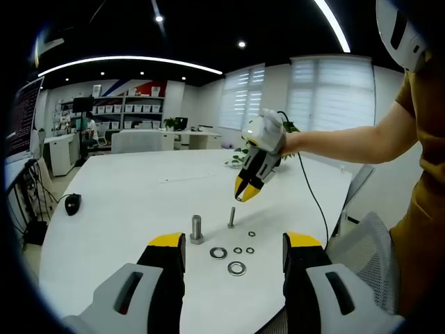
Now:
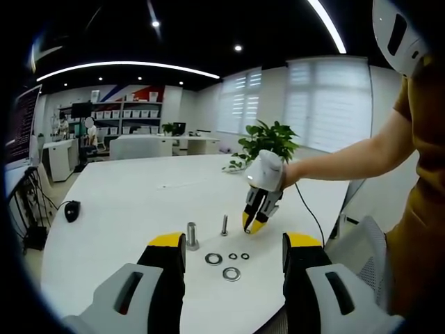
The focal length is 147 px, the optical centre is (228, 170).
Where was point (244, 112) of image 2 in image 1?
[246, 108]
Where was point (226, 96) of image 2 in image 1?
[228, 92]
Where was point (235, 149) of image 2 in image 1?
[237, 145]
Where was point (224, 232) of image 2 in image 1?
[230, 224]
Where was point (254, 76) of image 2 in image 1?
[257, 73]
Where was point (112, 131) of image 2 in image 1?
[113, 126]
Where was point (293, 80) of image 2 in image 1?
[296, 77]
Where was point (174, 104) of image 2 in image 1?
[176, 99]
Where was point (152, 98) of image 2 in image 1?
[154, 93]
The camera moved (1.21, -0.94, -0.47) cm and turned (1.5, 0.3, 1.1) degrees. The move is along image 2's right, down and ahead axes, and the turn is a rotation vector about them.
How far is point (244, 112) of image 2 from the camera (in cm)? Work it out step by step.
In image 1: (246, 108)
Lens distortion: small
With the camera's turn undone = (246, 108) rotated by (-1.5, -0.3, -1.1) degrees = (244, 112)
Disparity in x = 244 − 244 = 0 px, too small to triangulate
Depth ≈ 362.3 cm
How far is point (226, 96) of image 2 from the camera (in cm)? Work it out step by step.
In image 1: (228, 92)
Lens distortion: too large to triangulate
Depth ≈ 416.0 cm
